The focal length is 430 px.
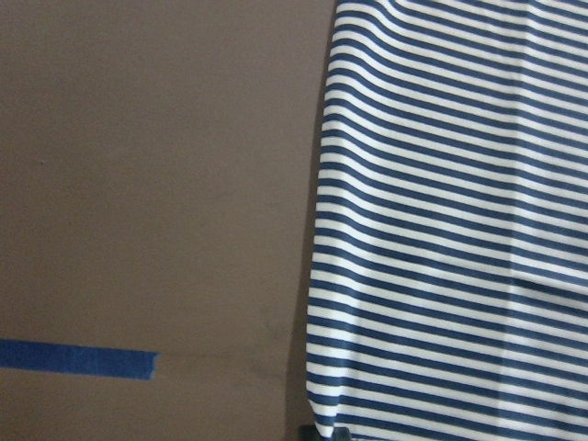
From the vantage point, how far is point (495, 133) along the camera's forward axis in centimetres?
18.8

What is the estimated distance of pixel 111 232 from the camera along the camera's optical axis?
0.548 feet

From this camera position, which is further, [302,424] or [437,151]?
[437,151]

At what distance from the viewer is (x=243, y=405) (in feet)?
0.53

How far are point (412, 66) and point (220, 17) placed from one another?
0.09 metres

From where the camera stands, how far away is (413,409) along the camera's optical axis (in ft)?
0.55

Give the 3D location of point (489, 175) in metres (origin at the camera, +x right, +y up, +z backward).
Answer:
(0.084, 0.020, -0.185)

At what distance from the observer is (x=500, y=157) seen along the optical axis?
0.19 meters

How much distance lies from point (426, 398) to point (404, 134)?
0.11 metres

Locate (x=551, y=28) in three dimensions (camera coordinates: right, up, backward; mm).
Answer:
(121, 92, -200)

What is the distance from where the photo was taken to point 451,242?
0.585 feet

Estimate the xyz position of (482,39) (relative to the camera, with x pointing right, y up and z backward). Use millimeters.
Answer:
(87, 85, -196)

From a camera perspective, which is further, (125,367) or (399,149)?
(399,149)

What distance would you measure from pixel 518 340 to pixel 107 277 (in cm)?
16.6

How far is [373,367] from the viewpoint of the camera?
168 mm

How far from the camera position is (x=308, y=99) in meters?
0.18

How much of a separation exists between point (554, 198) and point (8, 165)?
0.23 meters

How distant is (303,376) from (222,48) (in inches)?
5.47

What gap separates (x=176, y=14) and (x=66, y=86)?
0.06 m

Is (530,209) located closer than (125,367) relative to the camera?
No

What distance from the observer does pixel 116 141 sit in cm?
17.2
